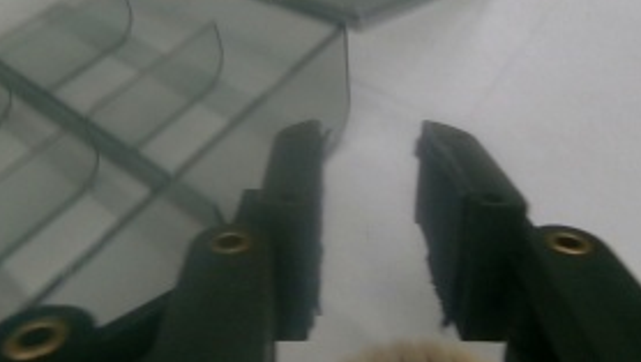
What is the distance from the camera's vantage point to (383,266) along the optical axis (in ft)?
0.471

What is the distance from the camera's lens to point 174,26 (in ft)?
0.668

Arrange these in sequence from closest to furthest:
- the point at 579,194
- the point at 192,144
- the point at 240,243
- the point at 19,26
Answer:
the point at 240,243, the point at 579,194, the point at 192,144, the point at 19,26

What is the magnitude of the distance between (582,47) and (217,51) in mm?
145

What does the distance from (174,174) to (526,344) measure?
0.259ft

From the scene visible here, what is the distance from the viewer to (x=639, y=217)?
14.5 cm

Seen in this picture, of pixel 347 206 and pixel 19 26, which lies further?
pixel 19 26

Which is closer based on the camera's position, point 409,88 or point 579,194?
point 579,194

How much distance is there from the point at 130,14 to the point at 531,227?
209 millimetres

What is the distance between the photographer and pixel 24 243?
6.35 inches

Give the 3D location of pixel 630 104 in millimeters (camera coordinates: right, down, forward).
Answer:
(110, -27, 172)

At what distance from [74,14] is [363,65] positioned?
15.0 centimetres

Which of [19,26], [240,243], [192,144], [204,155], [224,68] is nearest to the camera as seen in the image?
[240,243]

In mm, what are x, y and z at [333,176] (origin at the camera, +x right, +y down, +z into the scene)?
(4, -2, 165)

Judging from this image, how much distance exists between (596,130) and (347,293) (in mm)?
102

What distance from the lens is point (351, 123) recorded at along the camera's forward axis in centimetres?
18.0

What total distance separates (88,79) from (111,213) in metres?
0.076

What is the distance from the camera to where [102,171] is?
0.581 ft

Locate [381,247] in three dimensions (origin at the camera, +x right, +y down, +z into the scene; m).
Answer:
(0.018, 0.019, 0.147)

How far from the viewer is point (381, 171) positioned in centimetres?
16.5

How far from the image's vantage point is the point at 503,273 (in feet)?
0.243

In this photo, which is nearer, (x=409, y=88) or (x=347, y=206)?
(x=347, y=206)

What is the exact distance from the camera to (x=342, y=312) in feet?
0.448
